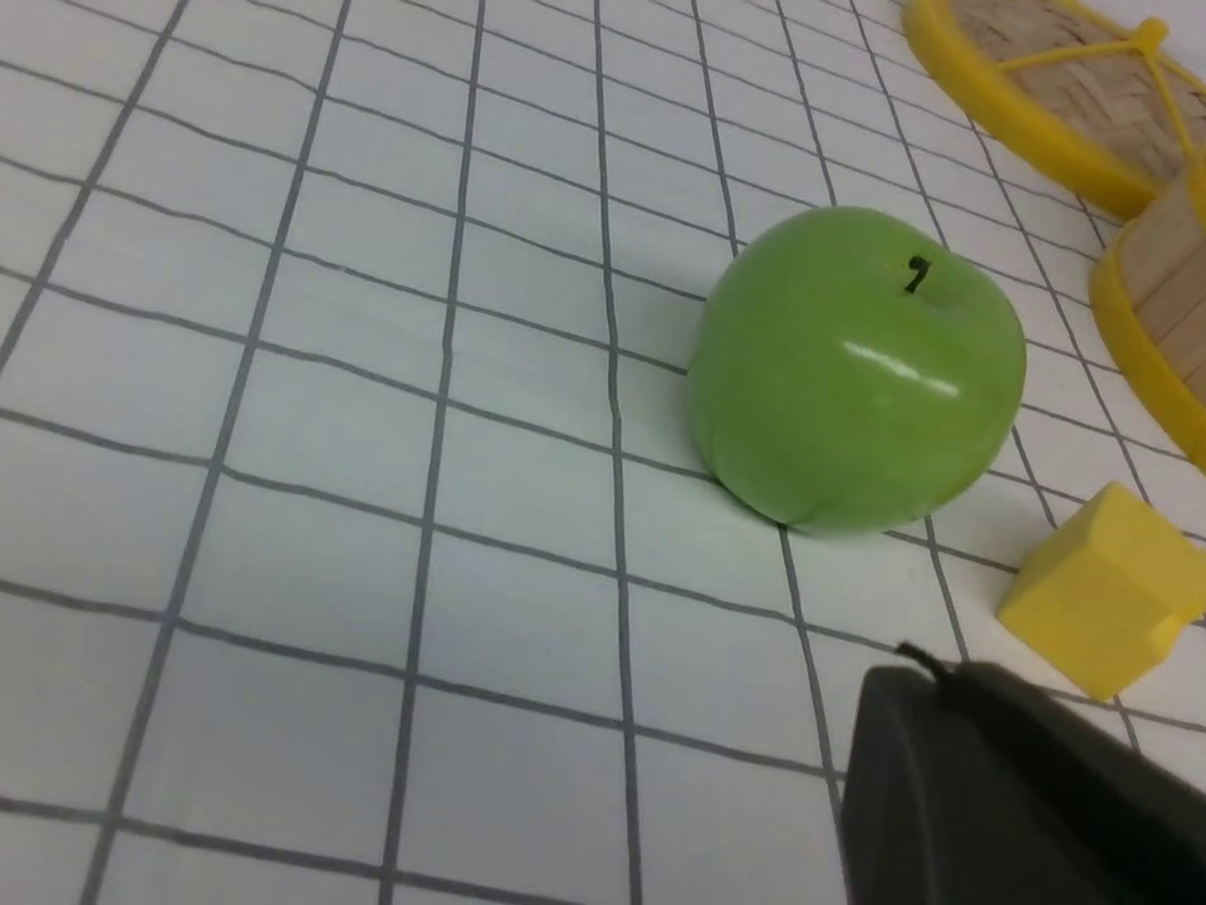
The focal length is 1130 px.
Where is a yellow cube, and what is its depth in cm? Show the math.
Location: (1108, 603)
Endpoints: (1051, 664), (1169, 522)
Size in the image = sqrt((1169 - 1051)^2 + (664 - 522)^2) = 185 px
Physical size: about 4.8 cm
Depth = focal length * physical size / size in the image = 1130 * 4.8 / 185 = 29.3 cm
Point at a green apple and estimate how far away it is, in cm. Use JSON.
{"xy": [858, 372], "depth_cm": 25.2}
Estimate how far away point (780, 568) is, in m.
0.284
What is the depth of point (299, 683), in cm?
21.5
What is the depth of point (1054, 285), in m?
0.441
